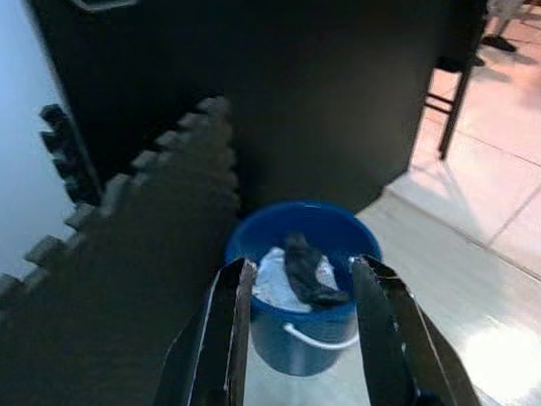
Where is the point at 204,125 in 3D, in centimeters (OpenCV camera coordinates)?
(-9.4, -10.9, 58.6)

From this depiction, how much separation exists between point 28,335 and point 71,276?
0.211ft

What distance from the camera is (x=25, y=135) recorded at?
2.000ft

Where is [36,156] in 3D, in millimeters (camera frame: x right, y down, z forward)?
(-360, -72, 635)

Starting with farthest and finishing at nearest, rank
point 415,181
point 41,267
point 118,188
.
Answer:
point 415,181, point 118,188, point 41,267

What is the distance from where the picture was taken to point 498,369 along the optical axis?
33.56 inches

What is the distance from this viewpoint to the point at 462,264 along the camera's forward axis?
1061mm

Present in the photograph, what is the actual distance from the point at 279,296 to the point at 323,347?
152 millimetres

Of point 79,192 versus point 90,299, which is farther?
point 79,192

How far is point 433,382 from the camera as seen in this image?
6.9cm

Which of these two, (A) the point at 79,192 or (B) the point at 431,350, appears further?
(A) the point at 79,192

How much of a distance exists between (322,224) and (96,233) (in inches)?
20.54

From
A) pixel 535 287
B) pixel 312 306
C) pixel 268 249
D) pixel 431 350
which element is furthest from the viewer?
pixel 535 287

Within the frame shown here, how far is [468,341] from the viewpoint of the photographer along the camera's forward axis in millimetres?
898

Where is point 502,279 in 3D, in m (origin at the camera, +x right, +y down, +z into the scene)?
(0.585, 0.193, 1.023)

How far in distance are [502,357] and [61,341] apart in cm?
86.3

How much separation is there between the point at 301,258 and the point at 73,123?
50.0 cm

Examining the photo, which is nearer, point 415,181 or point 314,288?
point 314,288

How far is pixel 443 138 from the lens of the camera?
4.408 feet

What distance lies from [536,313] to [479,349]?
189 millimetres

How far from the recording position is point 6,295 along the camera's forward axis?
35.3cm

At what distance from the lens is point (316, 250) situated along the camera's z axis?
881mm

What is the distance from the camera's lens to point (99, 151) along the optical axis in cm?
55.8
